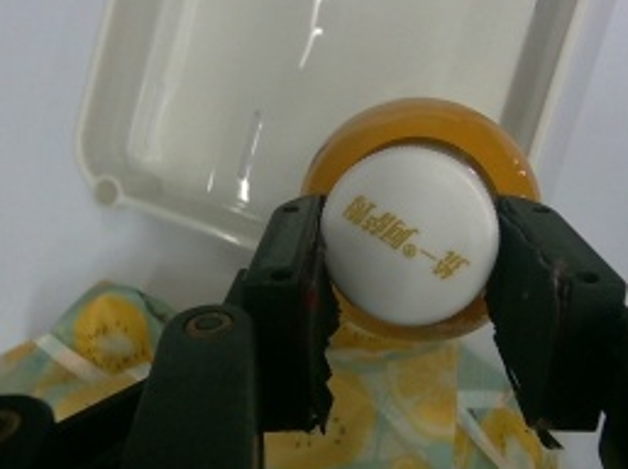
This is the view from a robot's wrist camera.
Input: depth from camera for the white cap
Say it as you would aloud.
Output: ninety-four millimetres
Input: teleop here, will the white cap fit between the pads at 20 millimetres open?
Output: no
